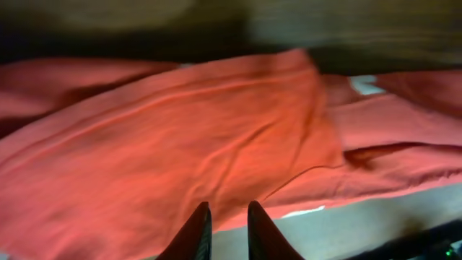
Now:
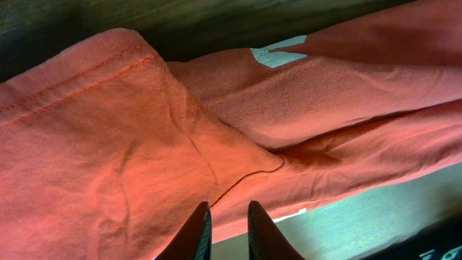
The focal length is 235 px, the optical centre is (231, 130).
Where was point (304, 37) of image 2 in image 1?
[373, 76]
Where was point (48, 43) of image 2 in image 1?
[211, 39]
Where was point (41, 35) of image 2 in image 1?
[210, 32]
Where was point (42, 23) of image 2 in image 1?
[216, 24]
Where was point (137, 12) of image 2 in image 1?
[278, 32]
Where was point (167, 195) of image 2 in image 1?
[250, 174]
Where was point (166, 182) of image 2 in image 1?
[255, 164]
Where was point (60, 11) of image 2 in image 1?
[232, 18]
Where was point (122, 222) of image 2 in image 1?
[212, 190]
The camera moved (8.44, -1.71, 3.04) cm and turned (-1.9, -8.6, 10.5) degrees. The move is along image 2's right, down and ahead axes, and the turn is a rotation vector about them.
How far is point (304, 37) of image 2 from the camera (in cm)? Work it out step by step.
In image 1: (373, 76)
Lens distortion: small
Corrected for the turn = (373, 76) rotated by (1.9, 8.6, -10.5) degrees = (413, 30)
Disparity in x = 413 − 304 = 109 px
Pixels from centre = 413 − 231 = 182 px
Depth = (focal length × move right − pixels from centre × move ahead) ÷ disparity = (235 × 8.44 − 182 × 3.04) ÷ 109 = (1983.4 − 553.28) ÷ 109 = 1430.12 ÷ 109 = 13.1 cm
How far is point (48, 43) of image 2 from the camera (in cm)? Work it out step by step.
In image 1: (211, 39)
Lens distortion: small
Corrected for the turn = (211, 39) rotated by (1.9, 8.6, -10.5) degrees = (229, 33)
Disparity in x = 229 − 48 = 181 px
Pixels from centre = 229 − 231 = -2 px
Depth = (focal length × move right − pixels from centre × move ahead) ÷ disparity = (235 × 8.44 − (-2) × 3.04) ÷ 181 = (1983.4 − (-6.08)) ÷ 181 = 1989.48 ÷ 181 = 11.0 cm
